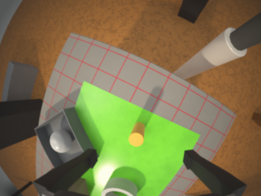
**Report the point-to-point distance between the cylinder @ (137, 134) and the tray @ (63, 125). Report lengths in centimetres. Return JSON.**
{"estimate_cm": 23.1}

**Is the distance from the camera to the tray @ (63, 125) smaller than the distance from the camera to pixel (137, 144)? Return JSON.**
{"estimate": false}

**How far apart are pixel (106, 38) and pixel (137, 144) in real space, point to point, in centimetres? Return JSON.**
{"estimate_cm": 133.1}

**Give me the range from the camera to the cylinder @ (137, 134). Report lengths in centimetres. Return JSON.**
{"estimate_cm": 19.3}

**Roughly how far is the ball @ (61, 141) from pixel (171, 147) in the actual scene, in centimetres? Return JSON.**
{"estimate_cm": 27.3}

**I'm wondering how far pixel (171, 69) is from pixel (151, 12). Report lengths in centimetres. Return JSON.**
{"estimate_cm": 75.3}

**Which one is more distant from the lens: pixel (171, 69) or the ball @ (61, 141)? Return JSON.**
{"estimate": "pixel (171, 69)"}

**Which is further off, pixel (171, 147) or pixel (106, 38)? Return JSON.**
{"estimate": "pixel (106, 38)"}

